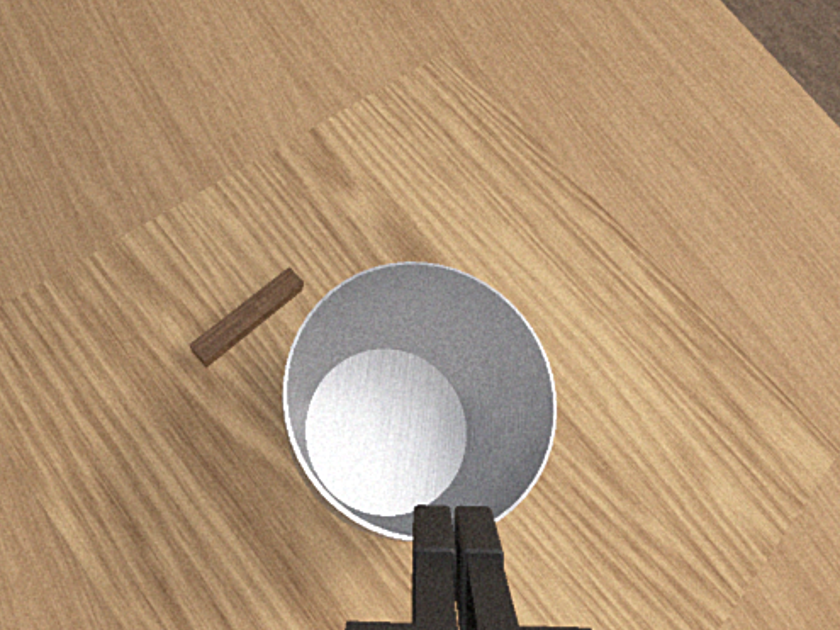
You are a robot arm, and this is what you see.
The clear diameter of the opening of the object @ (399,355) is 5 inches.
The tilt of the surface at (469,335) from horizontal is 82 deg.
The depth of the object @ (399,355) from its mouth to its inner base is 4 inches.
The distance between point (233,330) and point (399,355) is 4 inches.
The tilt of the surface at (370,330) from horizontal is 75 deg.
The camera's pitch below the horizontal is 66 deg.
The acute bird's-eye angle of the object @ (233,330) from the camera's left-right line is 46 deg.
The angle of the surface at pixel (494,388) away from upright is 10 deg.
